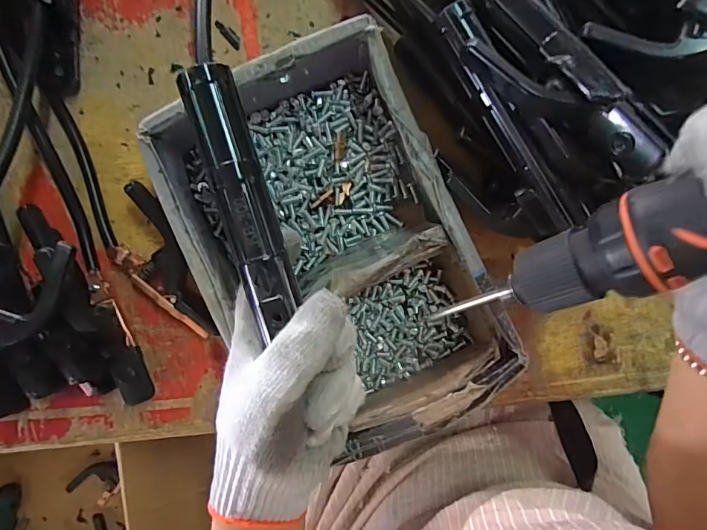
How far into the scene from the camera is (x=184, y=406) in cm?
33.7

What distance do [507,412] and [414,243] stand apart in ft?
0.658

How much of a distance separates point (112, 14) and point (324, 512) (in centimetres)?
43.7

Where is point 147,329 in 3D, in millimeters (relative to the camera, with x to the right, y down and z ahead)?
(-159, 50, 335)

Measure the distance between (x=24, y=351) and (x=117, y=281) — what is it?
0.247 ft

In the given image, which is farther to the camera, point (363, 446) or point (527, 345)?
point (527, 345)

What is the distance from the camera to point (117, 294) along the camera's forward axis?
1.087 ft

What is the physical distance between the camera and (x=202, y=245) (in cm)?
29.0

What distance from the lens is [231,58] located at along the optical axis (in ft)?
1.134

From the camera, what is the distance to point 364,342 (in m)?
0.325

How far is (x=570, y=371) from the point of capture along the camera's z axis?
1.165ft

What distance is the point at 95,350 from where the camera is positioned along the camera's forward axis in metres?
0.307

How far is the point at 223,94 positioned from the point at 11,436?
0.306 metres

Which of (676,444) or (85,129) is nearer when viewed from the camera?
(676,444)

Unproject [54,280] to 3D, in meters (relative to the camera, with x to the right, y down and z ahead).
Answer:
(-0.180, 0.010, 0.264)

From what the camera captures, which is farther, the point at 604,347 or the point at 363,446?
the point at 604,347

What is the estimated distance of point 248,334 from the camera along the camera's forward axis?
256mm

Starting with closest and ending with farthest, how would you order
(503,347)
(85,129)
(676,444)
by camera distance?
(676,444), (503,347), (85,129)

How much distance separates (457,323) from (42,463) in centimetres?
62.4

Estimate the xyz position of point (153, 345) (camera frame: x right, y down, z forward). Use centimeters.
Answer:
(-15.4, 6.2, 33.5)

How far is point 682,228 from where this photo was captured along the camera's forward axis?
5.76 inches

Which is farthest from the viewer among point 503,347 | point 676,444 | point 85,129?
point 85,129

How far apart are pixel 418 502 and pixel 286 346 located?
0.712 feet
